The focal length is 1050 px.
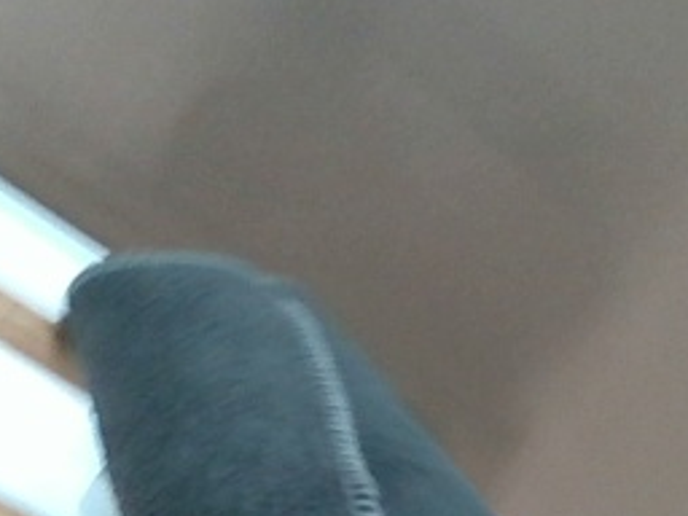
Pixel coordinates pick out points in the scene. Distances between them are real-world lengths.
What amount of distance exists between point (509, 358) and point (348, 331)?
0.068 metres

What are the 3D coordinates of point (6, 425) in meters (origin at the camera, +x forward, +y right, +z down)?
(0.353, -0.116, 0.058)

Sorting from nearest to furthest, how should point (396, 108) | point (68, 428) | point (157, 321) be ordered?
point (157, 321), point (68, 428), point (396, 108)

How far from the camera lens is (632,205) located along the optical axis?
42.3cm

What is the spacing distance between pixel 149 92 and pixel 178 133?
1.7cm

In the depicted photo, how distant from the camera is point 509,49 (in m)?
0.403

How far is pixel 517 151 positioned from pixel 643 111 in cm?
5.7

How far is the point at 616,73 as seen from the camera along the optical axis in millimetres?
417

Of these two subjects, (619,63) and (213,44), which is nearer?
(213,44)

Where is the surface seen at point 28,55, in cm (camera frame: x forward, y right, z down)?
(35.2, -10.4, -6.6)

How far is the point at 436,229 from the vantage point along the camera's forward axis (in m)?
0.399

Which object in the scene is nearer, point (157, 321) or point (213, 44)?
point (157, 321)

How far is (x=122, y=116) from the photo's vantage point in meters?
0.362

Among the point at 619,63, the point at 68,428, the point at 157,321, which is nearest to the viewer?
the point at 157,321

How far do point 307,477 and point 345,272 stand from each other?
0.213m

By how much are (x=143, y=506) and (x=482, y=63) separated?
0.261m

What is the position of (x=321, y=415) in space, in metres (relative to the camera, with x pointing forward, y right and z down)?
(0.189, -0.004, 0.029)

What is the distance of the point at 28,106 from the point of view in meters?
0.353

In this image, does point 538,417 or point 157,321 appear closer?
point 157,321

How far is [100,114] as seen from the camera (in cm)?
36.0

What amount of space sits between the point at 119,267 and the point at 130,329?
0.025 metres

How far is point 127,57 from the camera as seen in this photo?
0.362 meters

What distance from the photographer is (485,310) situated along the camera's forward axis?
0.407 meters
